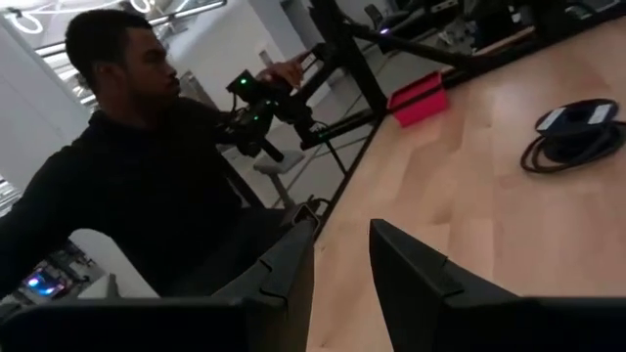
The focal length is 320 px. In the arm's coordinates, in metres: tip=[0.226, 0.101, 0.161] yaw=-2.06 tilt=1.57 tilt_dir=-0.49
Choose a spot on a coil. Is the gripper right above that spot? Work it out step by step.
Coil: at (576, 128)
Where the gripper would land: below the image
Gap right in the image ≈ 0.202 m
Gap up in the image ≈ 0.206 m
Image right, in the arm's axes = (cos(yaw), sin(yaw)) = (cos(-2.06), sin(-2.06)) = (-0.470, -0.883)
Image up, in the arm's axes = (-sin(yaw), cos(yaw)) = (0.883, -0.470)
Move = gap right * image right + gap up * image up = 0.202 * (-0.470, -0.883) + 0.206 * (0.883, -0.470) = (0.087, -0.275) m
Target = tip + move = (0.226, 0.101) + (0.087, -0.275) = (0.313, -0.174) m
Length of the move = sqrt(0.087^2 + (-0.275)^2) = 0.288 m
Lined up (within 0.02 m)? 0.288 >= 0.02, so no
